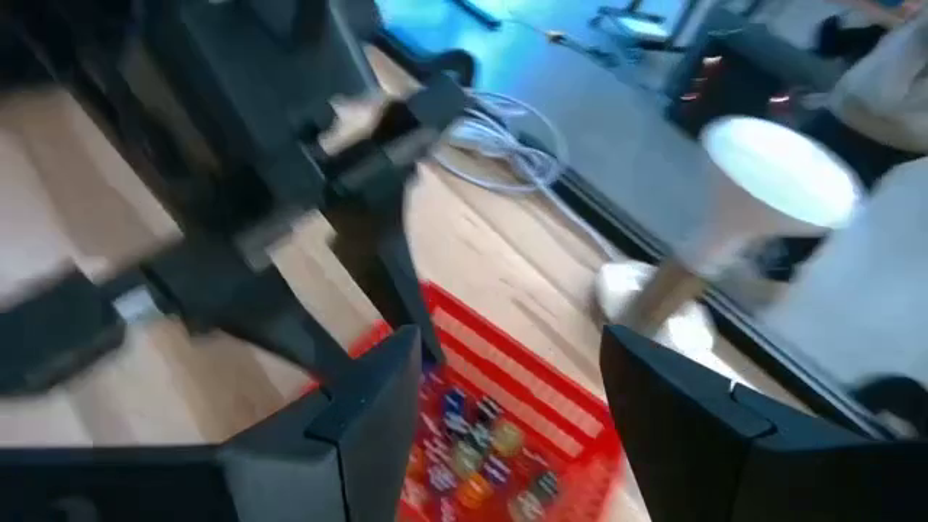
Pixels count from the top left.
lateral and vertical fingertip move to the red basket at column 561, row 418: right 0.042 meters, then down 0.134 meters
forward gap from fingertips along the tool axis to the red basket: 0.136 meters
